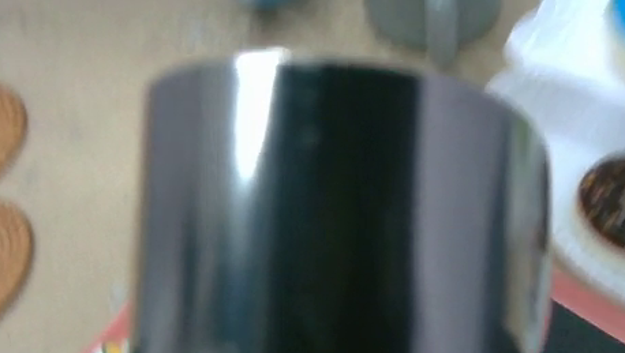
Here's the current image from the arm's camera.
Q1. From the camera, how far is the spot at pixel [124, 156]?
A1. Maybe 0.421 m.

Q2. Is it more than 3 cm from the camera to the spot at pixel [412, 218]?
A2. yes

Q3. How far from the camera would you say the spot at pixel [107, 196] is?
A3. The depth is 0.406 m.

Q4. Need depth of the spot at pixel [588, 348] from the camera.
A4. 0.077 m or so.

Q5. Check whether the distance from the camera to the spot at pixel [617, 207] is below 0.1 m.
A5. no

